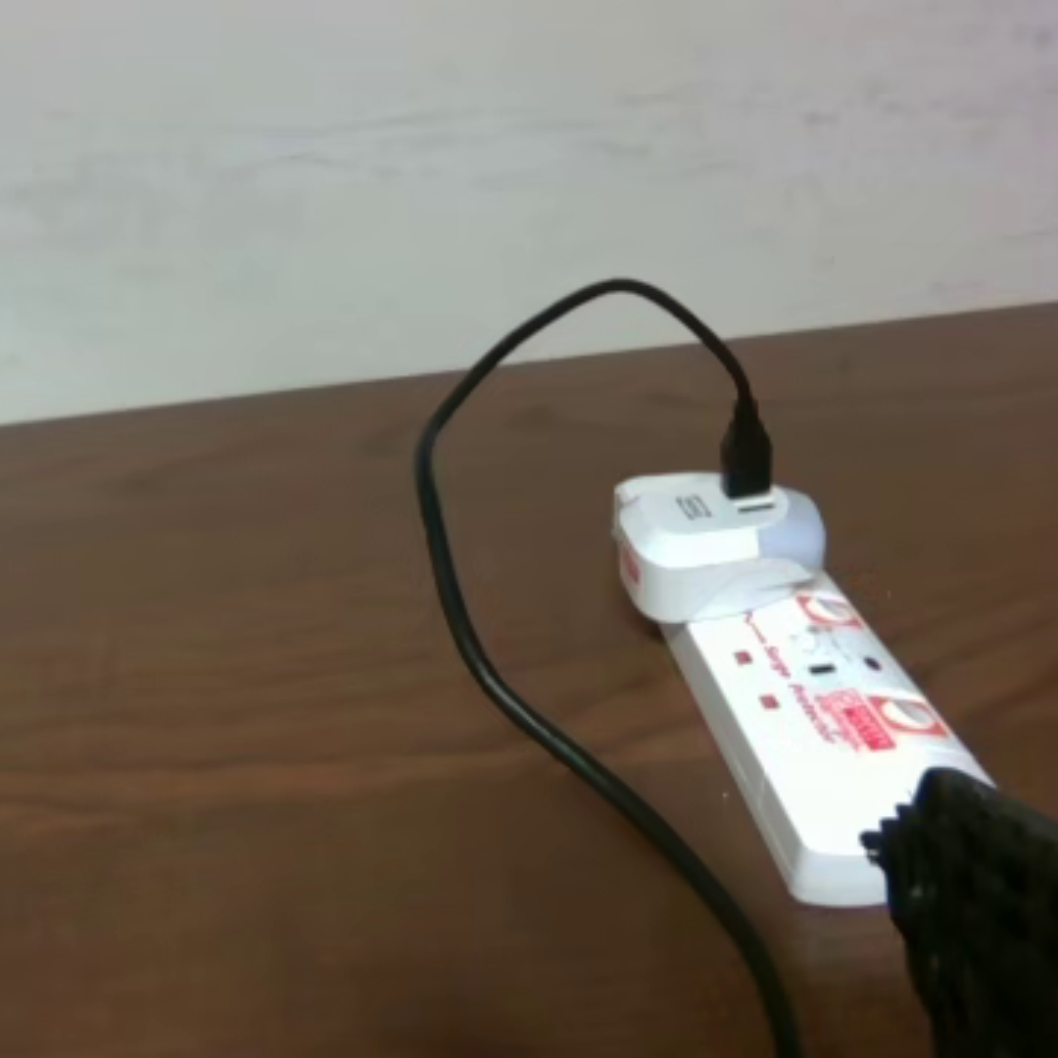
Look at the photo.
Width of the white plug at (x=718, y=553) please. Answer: 5.0 cm.
